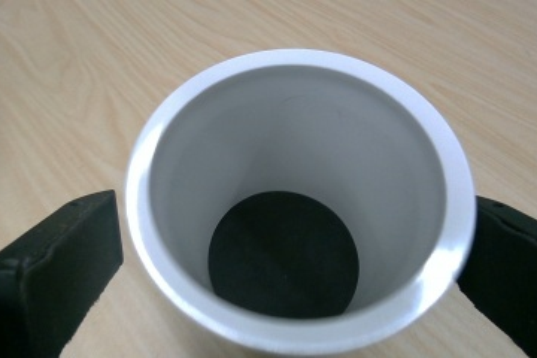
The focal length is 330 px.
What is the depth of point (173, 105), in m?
0.097
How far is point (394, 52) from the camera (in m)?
0.238
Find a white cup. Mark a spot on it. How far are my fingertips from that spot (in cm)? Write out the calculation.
Where the fingertips would meet: at (274, 197), depth ≈ 11.2 cm
White cup: at (296, 121), depth ≈ 12.1 cm
Forward = object depth − fingertip depth = 12.1 − 11.2 = 0.9 cm
Right of the fingertips ≈ 0.9 cm
Down from the fingertips ≈ -2.8 cm
Straight-line distance = √(forward² + right² + down²) = √(0.9² + 0.9² + (-2.8)²) = 3.1 cm
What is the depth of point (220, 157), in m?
0.124
